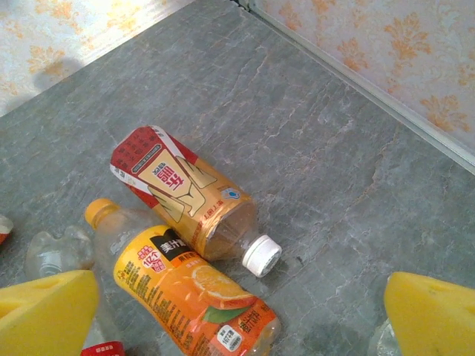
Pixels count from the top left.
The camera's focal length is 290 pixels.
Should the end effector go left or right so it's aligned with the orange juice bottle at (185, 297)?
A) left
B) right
A)

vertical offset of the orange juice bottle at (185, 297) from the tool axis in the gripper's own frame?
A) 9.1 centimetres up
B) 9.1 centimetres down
B)

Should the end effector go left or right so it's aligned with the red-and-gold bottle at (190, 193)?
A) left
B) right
A)

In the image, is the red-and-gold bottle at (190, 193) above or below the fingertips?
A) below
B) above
B)

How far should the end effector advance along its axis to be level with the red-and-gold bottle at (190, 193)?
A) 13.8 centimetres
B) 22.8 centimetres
A)

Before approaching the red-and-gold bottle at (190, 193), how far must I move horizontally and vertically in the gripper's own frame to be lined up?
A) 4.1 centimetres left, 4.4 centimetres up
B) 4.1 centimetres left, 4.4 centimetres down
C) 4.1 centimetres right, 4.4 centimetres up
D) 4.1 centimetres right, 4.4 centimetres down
B)

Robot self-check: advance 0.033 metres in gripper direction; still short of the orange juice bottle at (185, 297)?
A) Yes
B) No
A)

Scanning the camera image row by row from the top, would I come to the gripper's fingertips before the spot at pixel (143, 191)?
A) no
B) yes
A)

